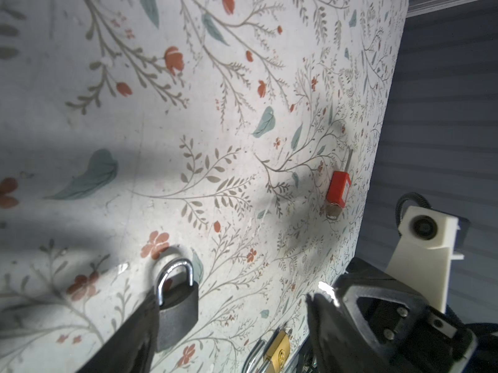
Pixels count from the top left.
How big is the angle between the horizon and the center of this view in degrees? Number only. 36
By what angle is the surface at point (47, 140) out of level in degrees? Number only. 0
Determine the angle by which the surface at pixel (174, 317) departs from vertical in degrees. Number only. 89
